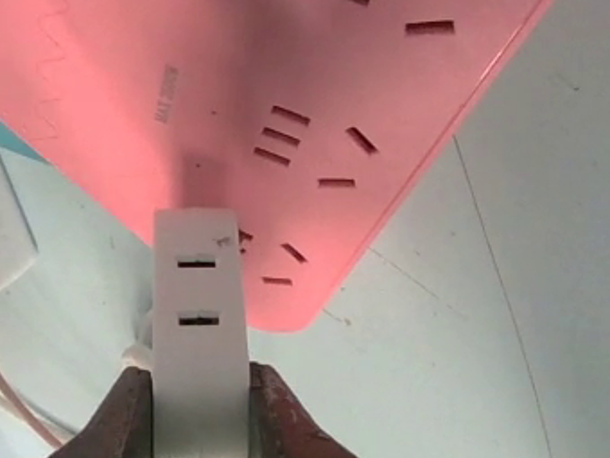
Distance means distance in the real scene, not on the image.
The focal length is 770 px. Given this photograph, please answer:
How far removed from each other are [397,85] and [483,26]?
1.8cm

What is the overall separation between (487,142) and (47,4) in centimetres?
9.9

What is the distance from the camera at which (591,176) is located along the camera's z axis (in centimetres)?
17.2

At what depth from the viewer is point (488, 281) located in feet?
0.662

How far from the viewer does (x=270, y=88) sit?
141 mm

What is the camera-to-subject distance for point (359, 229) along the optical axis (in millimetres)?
164

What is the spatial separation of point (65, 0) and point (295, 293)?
0.288 ft

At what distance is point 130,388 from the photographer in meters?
0.121

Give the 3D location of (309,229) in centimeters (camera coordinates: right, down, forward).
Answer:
(0.0, 0.0, 16.8)

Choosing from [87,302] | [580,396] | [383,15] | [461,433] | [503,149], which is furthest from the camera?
[87,302]

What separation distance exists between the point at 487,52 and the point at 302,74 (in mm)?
30

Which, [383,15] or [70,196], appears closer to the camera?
[383,15]

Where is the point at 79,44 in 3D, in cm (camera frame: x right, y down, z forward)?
(-4.2, -3.4, 14.2)

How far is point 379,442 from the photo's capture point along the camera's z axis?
26.8cm

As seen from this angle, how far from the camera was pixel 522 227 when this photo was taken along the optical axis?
0.615 feet

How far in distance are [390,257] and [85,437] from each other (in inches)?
5.14

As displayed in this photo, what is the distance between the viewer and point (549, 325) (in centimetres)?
20.0

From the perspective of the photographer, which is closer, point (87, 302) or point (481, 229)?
point (481, 229)

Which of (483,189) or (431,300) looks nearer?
(483,189)

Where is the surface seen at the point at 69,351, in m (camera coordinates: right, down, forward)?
(-0.116, 0.060, 0.363)

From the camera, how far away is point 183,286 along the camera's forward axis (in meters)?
0.142

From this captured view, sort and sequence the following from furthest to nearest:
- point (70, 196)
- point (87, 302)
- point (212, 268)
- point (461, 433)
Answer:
point (87, 302) > point (70, 196) > point (461, 433) > point (212, 268)

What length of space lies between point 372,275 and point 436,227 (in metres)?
0.030
